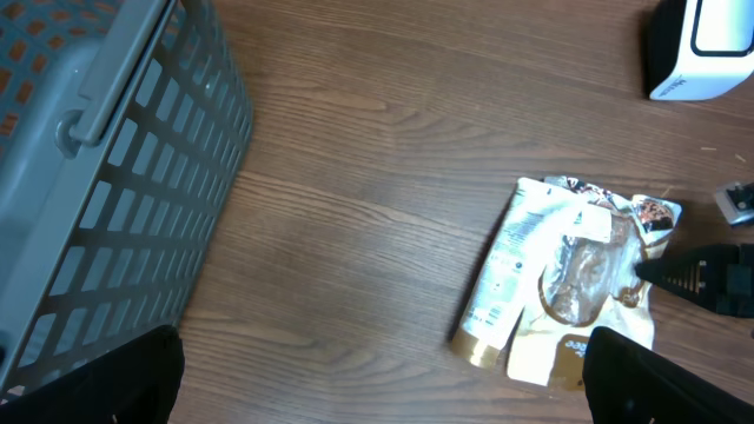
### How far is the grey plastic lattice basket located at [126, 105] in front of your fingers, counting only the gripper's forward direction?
Roughly 123 mm.

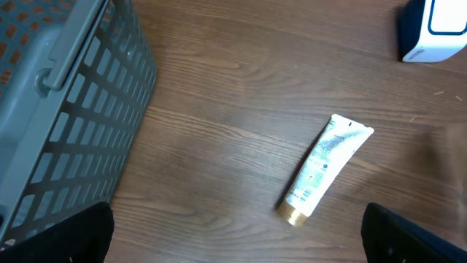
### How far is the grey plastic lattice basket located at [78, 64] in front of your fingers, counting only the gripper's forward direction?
Roughly 123 mm.

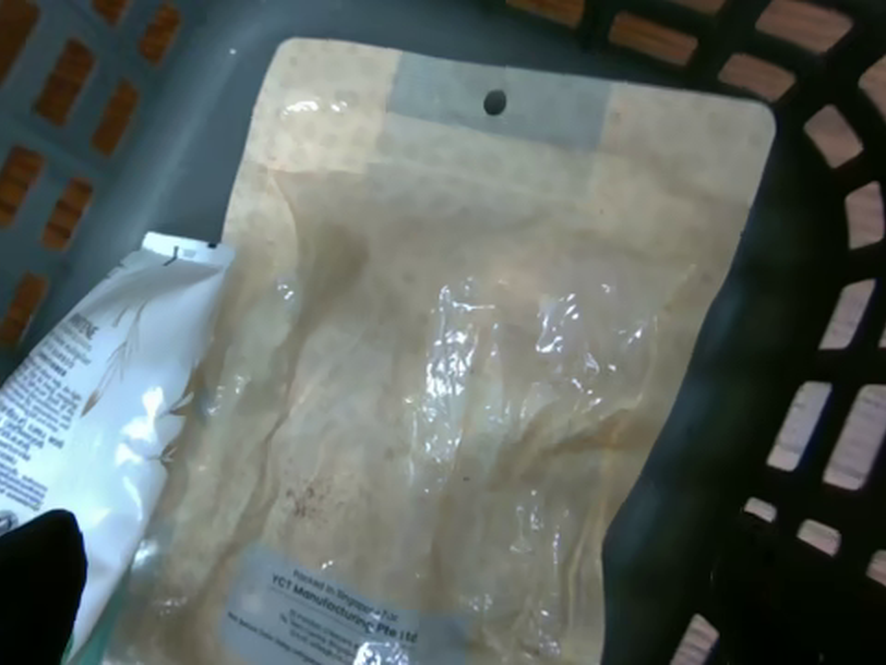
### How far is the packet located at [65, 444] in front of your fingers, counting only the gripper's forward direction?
Roughly 71 mm.

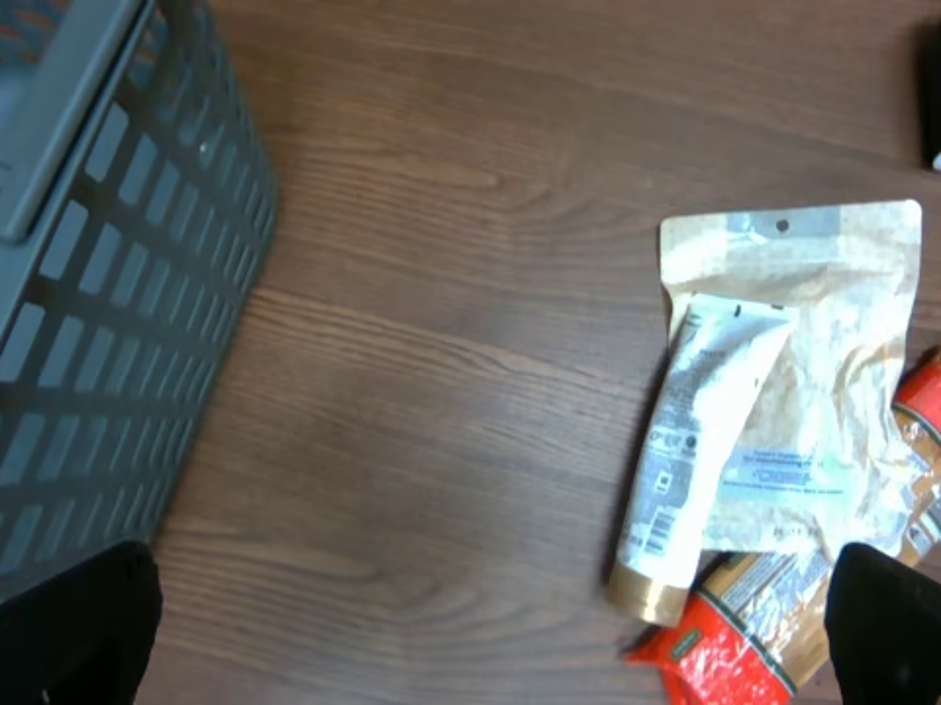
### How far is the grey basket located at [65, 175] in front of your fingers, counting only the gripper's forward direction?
Roughly 120 mm.

